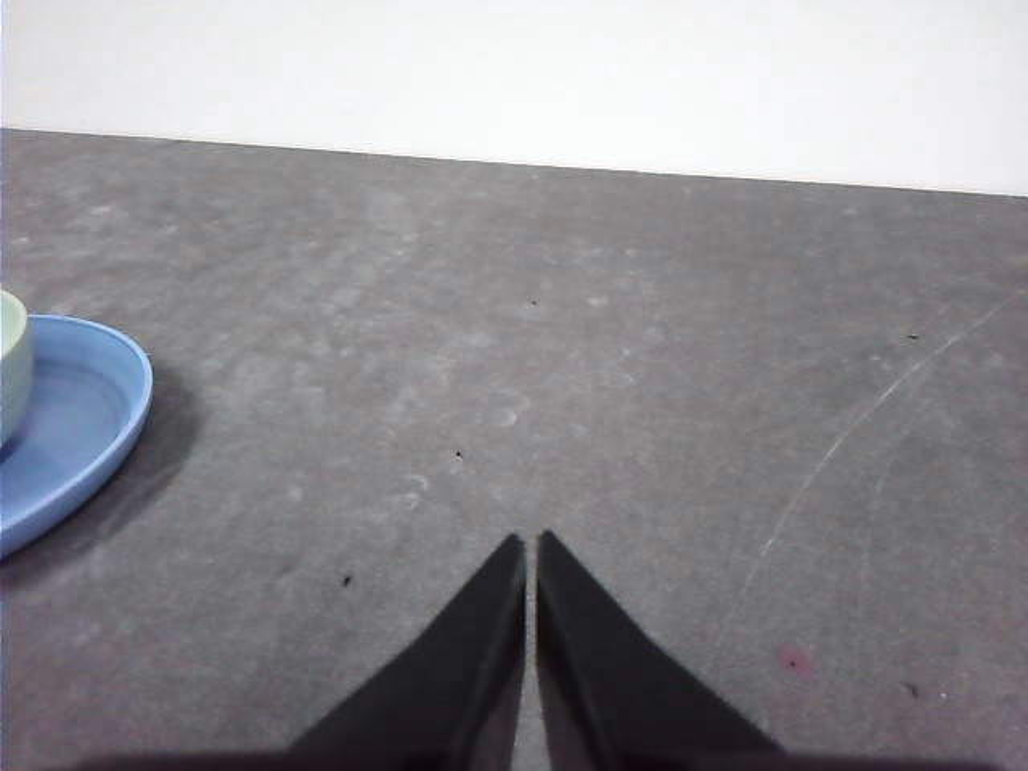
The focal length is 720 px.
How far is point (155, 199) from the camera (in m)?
0.614
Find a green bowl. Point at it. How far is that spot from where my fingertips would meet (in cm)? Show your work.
Where the fingertips would meet: pixel (532, 557), depth: about 12.3 cm
Green bowl: pixel (12, 363), depth: about 28.7 cm
Forward = object depth - fingertip depth = 28.7 - 12.3 = 16.4 cm
Right of the fingertips: about -20.5 cm
Down from the fingertips: about -3.7 cm
Distance = sqrt(forward^2 + right^2 + down^2) = sqrt(16.4^2 + (-20.5)^2 + (-3.7)^2) = 26.5 cm
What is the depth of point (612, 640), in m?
0.086
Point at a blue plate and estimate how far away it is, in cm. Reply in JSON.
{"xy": [74, 421], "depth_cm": 34.4}
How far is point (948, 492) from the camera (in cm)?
31.7
